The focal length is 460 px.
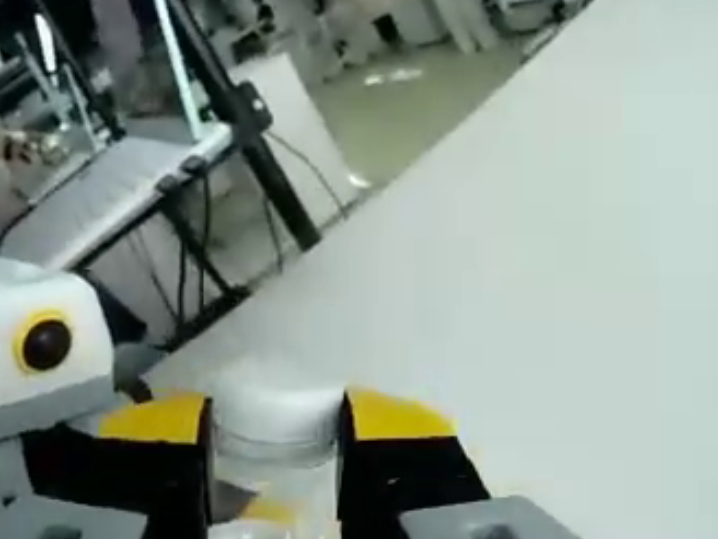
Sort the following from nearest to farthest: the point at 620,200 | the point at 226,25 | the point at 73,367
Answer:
1. the point at 73,367
2. the point at 620,200
3. the point at 226,25

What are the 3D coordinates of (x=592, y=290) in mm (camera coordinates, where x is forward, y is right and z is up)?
(267, 148, -19)

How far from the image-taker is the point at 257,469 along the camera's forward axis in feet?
0.38

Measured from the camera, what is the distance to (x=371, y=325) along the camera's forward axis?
334mm

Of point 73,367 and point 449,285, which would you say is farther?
point 449,285

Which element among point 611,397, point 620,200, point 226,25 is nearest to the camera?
point 611,397

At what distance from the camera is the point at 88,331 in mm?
157

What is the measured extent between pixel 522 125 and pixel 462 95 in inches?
93.37

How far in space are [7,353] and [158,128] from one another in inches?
13.50

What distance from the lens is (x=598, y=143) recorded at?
0.37 meters

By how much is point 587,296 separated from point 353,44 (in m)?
4.61

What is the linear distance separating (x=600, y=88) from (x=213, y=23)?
189.29 inches

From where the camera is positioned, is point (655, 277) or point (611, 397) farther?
point (655, 277)

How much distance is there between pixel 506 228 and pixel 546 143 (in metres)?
0.13

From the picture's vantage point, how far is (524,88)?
52.6 cm

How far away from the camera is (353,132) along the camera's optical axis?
2.91m

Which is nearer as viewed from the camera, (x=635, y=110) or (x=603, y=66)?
(x=635, y=110)

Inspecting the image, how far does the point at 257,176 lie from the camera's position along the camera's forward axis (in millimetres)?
541

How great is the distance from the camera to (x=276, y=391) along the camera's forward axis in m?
0.11

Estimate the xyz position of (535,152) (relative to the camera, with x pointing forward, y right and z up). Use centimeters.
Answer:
(41.0, 17.1, 10.3)

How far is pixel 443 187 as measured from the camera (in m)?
0.44

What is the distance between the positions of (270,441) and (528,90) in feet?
1.74

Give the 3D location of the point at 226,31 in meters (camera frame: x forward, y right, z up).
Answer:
(4.299, -1.351, 2.514)
